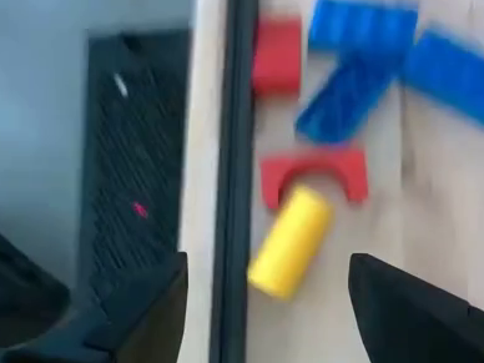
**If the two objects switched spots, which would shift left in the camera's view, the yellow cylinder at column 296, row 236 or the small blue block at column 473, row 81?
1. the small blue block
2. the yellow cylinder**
1

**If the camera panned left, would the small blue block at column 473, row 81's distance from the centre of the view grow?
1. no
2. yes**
2

